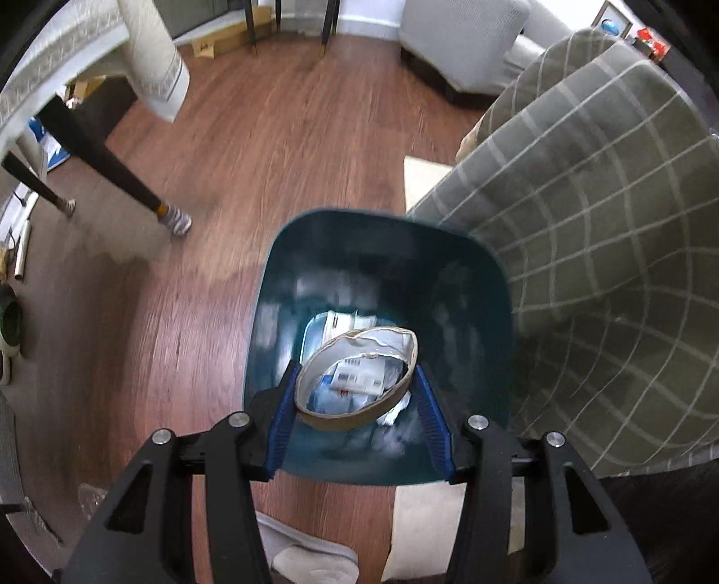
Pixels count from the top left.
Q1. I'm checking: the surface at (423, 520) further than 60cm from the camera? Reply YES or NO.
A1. NO

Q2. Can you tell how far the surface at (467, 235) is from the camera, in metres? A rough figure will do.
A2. Roughly 0.24m from the viewpoint.

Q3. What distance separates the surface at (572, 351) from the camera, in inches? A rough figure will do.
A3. It's 8in away.

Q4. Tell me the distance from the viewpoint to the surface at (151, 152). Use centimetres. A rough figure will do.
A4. The surface at (151, 152) sits about 57cm away.

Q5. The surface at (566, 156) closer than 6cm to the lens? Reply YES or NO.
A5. NO

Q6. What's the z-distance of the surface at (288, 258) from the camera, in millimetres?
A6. Depth: 254mm.

